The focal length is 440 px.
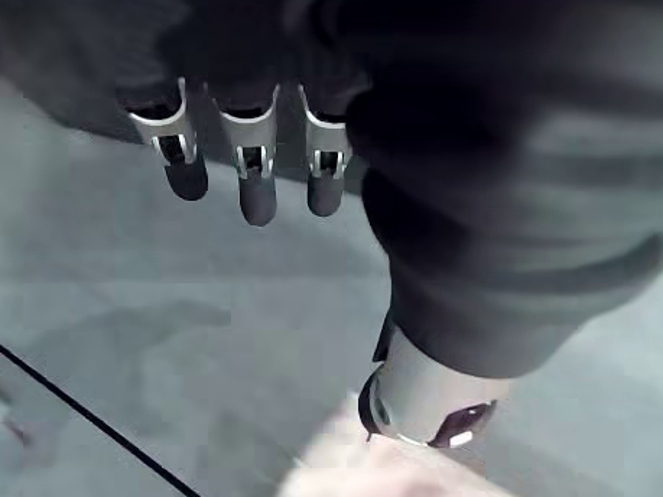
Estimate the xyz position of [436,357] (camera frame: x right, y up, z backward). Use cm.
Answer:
(2.1, -2.3, -9.0)

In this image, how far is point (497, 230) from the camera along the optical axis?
0.219ft

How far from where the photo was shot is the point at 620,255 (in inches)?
2.59

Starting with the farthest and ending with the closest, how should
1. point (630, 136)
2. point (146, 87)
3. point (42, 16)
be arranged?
point (146, 87), point (42, 16), point (630, 136)

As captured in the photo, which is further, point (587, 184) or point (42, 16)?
point (42, 16)

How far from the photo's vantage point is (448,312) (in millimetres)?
78

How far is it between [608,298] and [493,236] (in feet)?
0.065

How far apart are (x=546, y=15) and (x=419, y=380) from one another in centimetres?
7.4

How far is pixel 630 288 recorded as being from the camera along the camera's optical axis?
0.068 meters

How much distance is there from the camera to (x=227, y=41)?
0.338ft

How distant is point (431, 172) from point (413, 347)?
0.140ft

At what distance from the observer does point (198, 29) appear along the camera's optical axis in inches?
4.03

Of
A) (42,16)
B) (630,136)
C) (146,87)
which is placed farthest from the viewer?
(146,87)

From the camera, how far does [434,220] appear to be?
0.244ft

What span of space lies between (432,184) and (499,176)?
1.0 cm

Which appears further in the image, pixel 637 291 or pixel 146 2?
pixel 146 2

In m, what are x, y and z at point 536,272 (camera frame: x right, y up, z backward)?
(0.032, -0.004, -0.070)

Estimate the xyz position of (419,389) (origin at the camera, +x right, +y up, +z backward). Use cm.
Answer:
(2.0, -3.3, -10.1)

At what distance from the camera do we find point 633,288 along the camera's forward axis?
0.224 feet

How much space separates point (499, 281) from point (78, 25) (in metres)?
0.105

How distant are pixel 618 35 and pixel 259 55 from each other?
0.247 feet

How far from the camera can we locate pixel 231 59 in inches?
4.25
